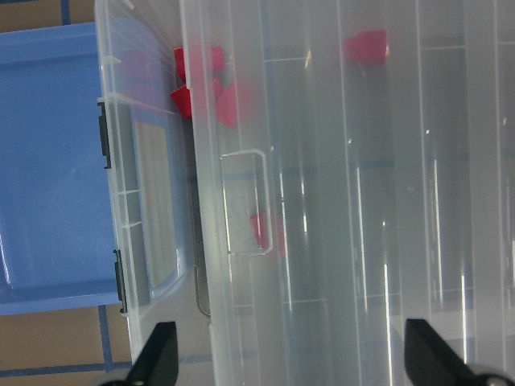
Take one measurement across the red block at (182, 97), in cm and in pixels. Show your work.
Actual size ~ 3.0 cm
Edges: (177, 89), (191, 112)
Size in pixels = sqrt((191 - 177)**2 + (112 - 89)**2) = 27 px
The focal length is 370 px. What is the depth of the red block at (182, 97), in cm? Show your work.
Distance = focal length * actual size / size in pixels = 370 * 3.0 / 27 = 41.1 cm
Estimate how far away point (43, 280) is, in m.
0.478
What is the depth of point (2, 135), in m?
0.459
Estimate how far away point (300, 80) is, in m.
0.452
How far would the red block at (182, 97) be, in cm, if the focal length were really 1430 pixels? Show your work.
Distance = focal length * actual size / size in pixels = 1430 * 3.0 / 27 = 158.9 cm
